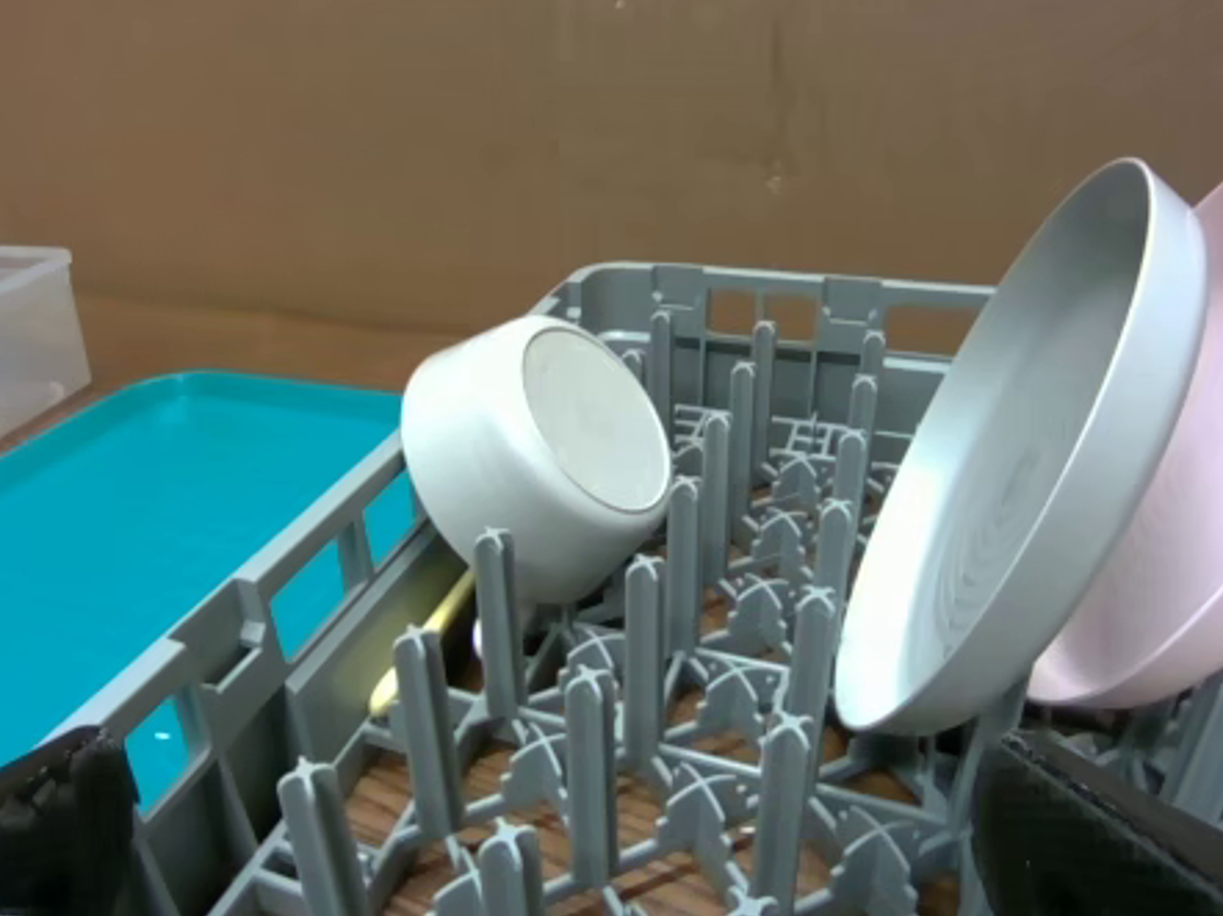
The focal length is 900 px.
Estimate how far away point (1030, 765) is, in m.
0.085
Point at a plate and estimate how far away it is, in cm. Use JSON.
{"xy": [1047, 422], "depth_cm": 28.2}
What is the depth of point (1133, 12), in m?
0.456
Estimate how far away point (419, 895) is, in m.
0.275
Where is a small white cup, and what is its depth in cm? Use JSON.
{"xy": [532, 433], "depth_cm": 31.4}
